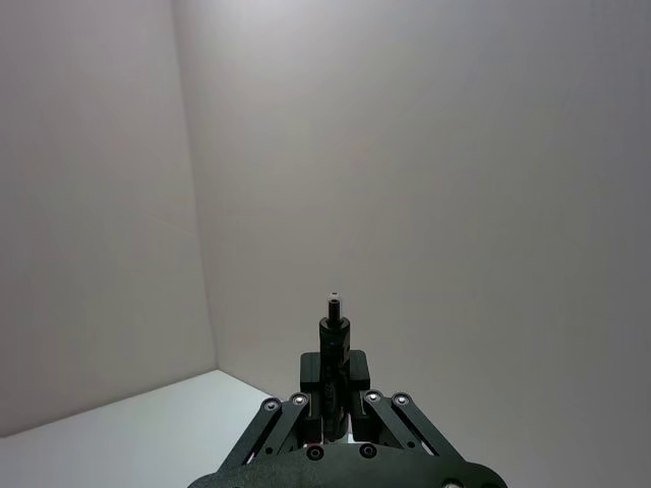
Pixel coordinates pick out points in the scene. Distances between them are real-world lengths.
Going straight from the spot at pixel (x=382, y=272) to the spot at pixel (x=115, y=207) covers 56 cm.
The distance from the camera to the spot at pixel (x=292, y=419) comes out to 13 cm.
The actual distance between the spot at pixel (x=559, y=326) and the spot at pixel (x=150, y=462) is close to 58 cm.
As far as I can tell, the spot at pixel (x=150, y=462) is 59 cm from the camera.
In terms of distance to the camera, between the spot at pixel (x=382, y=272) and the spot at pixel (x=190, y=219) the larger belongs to the spot at pixel (x=190, y=219).
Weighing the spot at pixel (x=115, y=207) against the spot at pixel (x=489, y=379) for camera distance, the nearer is the spot at pixel (x=489, y=379).
